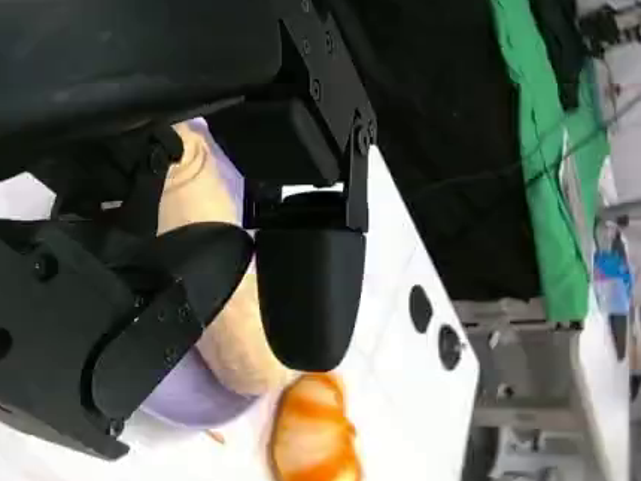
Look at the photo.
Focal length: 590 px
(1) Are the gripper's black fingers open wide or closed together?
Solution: Closed or nearly closed
(2) How far are the plate at <196, 398> and point <450, 322> from each other? In meters, please. No need to be exact.
Solution: 0.47 m
(3) How much distance separates the camera from point <583, 292>? In meters, please. No need to be exact.
Solution: 1.01 m
(4) Depth-wise, which is further back, the plate at <196, 398> or point <450, 322>?
Solution: point <450, 322>
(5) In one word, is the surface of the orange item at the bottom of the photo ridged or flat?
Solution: Ridged
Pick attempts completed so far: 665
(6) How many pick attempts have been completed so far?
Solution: 665 pick attempts have been completed so far.
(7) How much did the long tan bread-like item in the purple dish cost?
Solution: I can't tell its price from the photo.
